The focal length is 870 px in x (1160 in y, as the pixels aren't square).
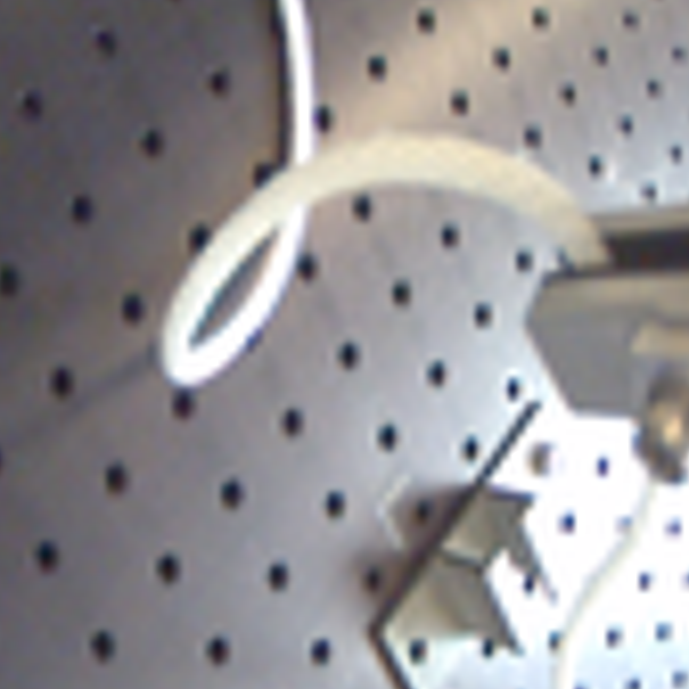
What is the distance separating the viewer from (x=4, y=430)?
0.206 m

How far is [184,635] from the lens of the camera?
0.765 ft

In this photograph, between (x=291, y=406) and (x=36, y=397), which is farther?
(x=291, y=406)

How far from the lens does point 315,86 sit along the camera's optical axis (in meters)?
0.253

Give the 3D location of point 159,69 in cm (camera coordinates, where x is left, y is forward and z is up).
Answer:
(5.0, 22.7, 5.6)

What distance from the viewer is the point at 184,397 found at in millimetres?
238

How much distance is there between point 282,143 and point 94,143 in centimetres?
5.7

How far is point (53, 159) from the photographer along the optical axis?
212 millimetres

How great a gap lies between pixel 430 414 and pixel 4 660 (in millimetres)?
144

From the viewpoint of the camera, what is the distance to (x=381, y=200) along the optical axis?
267 mm

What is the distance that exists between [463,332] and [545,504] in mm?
51

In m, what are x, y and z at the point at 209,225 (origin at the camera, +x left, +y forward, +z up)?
(0.037, 0.236, 0.025)

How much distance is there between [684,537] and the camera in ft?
1.168

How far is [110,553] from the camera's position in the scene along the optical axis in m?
0.222

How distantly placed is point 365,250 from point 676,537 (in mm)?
185

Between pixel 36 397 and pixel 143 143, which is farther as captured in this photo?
pixel 143 143

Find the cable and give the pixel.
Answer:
(266, 209)

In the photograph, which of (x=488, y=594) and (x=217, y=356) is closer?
(x=217, y=356)
